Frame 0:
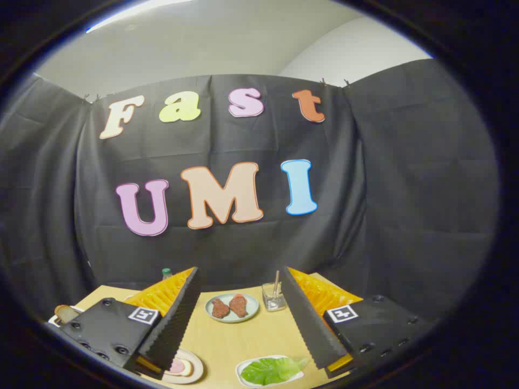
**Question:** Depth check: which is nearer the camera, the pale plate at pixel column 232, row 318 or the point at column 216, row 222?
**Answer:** the pale plate at pixel column 232, row 318

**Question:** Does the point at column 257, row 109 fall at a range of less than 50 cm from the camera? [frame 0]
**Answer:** no

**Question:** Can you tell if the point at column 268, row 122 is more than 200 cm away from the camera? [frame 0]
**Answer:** no

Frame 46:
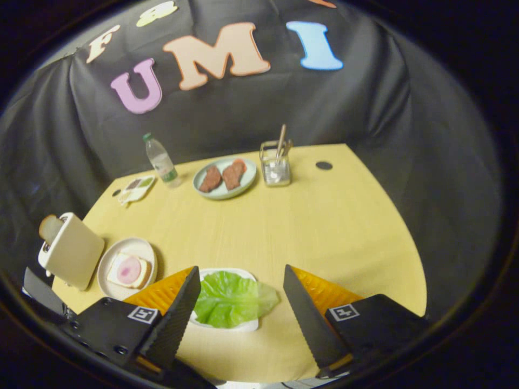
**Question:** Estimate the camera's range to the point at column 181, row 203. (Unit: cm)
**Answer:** 50.6 cm

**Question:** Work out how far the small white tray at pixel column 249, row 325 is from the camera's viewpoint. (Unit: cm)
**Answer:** 21.4 cm

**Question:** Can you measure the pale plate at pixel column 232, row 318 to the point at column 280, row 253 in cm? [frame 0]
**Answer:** 45.0 cm

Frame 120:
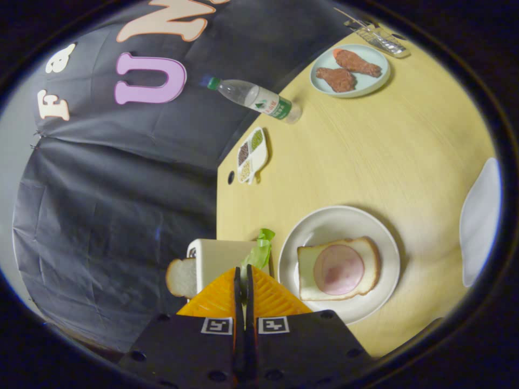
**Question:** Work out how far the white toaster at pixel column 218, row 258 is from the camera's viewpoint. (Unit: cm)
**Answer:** 29.9 cm

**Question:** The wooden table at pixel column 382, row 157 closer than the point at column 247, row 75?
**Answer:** yes

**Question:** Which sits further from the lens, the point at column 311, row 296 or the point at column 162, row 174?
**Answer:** the point at column 162, row 174

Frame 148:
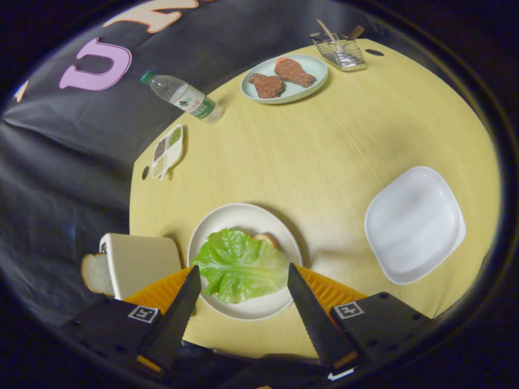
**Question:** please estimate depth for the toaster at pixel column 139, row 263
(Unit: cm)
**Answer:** 24.3 cm

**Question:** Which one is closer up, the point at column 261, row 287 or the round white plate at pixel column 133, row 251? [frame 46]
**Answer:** the point at column 261, row 287

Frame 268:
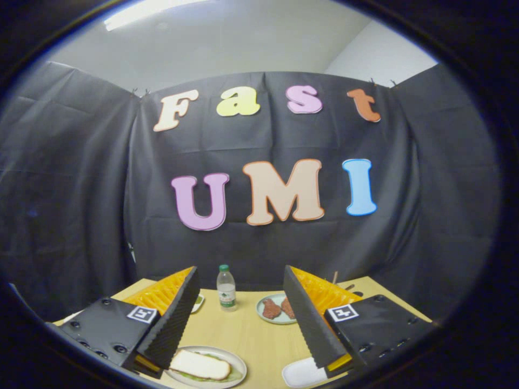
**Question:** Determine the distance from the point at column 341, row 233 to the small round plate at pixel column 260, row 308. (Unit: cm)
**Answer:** 52.7 cm

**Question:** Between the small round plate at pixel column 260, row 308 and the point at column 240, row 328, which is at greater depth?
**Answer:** the small round plate at pixel column 260, row 308

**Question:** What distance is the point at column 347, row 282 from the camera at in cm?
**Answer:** 68.0 cm

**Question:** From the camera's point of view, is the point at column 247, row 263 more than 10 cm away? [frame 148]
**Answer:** yes

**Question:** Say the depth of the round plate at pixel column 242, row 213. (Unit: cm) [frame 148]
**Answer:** 28.1 cm

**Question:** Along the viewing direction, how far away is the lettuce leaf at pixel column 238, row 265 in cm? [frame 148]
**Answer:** 22.7 cm

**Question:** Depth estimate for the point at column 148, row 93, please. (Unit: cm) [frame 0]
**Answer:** 75.0 cm

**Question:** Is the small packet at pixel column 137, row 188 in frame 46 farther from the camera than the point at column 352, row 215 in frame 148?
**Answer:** yes

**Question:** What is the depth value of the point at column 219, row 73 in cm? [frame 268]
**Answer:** 89.9 cm

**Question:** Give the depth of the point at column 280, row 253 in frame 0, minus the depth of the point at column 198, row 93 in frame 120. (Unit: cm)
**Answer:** 30.7 cm

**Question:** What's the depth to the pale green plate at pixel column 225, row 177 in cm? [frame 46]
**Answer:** 53.6 cm

